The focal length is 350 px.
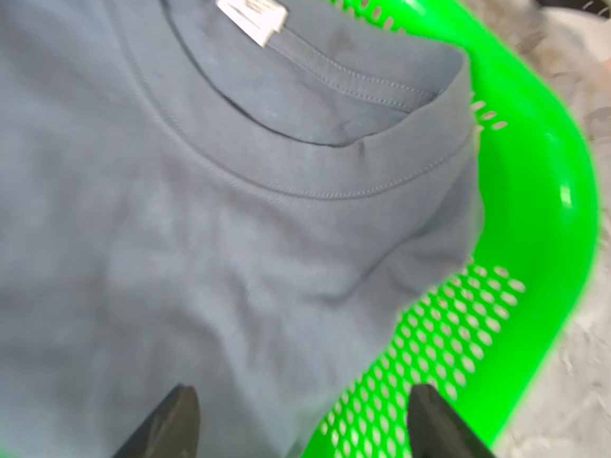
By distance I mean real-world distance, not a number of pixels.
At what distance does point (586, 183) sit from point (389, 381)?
0.130 m

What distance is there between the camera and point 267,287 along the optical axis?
6.49 inches

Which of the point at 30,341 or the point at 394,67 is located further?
the point at 394,67

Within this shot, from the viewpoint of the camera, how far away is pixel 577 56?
0.279 m

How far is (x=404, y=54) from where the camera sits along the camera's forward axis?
6.37 inches

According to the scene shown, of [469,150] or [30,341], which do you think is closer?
[30,341]

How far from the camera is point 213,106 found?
0.156 metres

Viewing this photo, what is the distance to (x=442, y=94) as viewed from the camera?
0.513 feet

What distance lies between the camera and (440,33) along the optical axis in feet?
0.511

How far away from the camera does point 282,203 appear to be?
0.539ft

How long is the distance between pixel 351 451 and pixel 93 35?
0.220 meters

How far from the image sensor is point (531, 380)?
15.9 cm

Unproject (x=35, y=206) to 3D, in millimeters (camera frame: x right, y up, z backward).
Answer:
(-103, 8, -134)

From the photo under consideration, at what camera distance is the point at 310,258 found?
0.543 feet

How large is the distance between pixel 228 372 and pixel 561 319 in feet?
0.492

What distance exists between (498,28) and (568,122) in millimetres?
137

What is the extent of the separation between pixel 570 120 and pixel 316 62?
119 mm

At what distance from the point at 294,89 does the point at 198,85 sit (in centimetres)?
4.3

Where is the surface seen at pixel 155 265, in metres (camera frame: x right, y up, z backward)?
(-0.064, -0.014, -0.153)

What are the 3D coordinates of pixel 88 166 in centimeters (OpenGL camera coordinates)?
(-8.8, 2.4, -14.3)

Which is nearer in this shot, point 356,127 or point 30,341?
point 30,341
